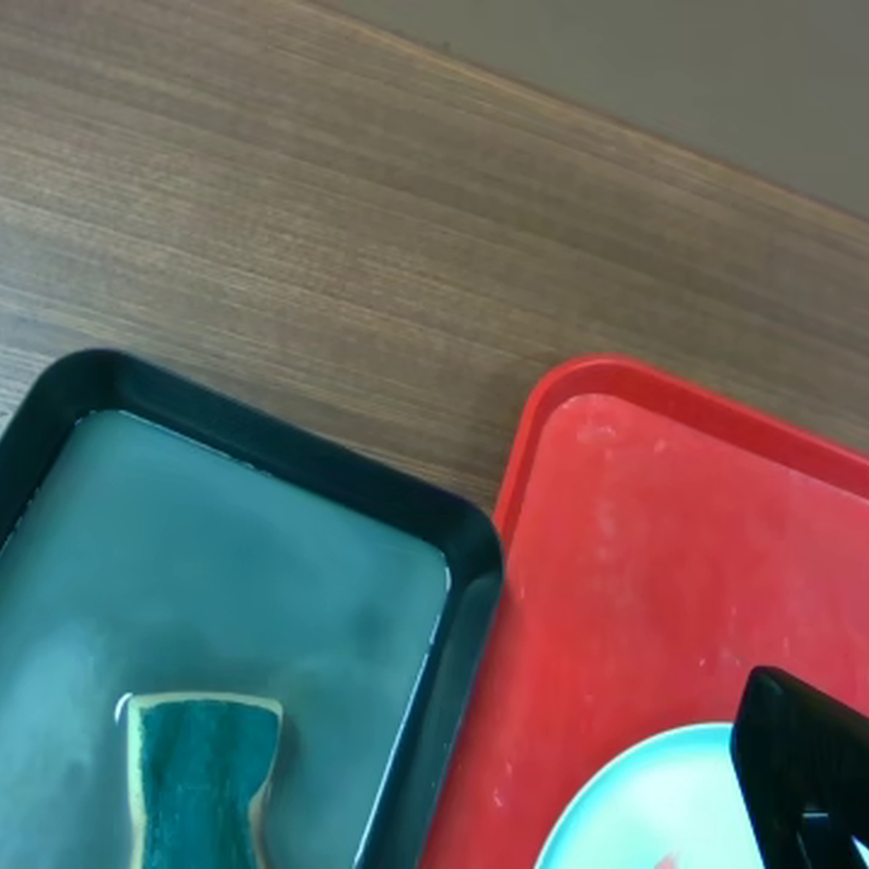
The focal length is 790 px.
Q: in the gripper's frame, how should the end effector translate to align with the green sponge? Report lengths in inches. Digits only. Count right and up as positive.
=> (-1.9, -5.4)
From the fingertips, how far forward (along the gripper axis) is the green sponge? Report lengths in inches. Digits only.
=> 4.9
